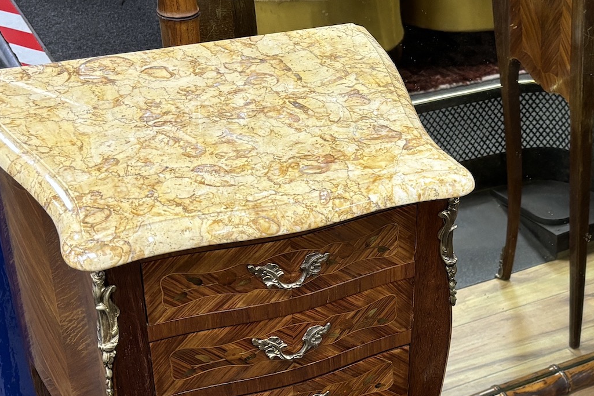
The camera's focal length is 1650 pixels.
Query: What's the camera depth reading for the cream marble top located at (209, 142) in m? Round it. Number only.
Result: 1.8
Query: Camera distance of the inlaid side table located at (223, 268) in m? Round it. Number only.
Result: 1.7
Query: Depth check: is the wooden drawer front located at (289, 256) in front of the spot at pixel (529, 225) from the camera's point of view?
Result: yes
